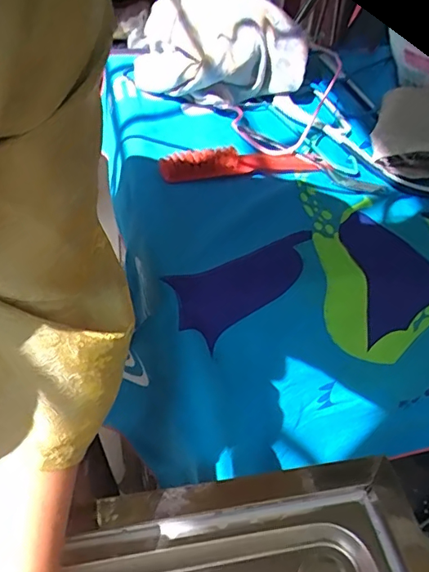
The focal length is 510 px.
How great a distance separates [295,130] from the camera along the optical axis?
1.986ft

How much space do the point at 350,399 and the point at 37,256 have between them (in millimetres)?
425

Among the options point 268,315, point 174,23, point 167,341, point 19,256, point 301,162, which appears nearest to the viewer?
point 19,256

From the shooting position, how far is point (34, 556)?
0.866 feet

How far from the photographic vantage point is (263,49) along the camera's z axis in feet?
2.00

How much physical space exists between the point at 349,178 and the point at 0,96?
17.82 inches

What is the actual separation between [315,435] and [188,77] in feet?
1.44

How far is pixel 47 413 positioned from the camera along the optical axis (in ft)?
0.87

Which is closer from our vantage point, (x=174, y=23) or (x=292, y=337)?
(x=292, y=337)

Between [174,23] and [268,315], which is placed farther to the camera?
[174,23]

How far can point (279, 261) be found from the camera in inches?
18.32

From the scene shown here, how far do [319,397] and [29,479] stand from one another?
1.160 feet

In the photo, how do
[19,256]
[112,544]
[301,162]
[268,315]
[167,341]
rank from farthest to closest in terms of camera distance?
[301,162] > [268,315] > [167,341] > [112,544] > [19,256]

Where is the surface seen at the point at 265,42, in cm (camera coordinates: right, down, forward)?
(6.0, -29.2, 61.4)

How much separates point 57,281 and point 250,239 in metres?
0.26

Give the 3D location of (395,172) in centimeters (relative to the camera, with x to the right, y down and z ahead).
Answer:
(18.7, -11.7, 53.4)

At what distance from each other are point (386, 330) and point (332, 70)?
361 mm

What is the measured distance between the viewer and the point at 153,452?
0.53m

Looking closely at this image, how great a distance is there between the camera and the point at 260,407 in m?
0.52

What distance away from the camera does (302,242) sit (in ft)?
1.53

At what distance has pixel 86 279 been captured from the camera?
0.884ft

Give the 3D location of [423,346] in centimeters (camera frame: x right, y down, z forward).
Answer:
(21.7, 6.3, 53.4)

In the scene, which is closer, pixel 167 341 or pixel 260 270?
pixel 167 341
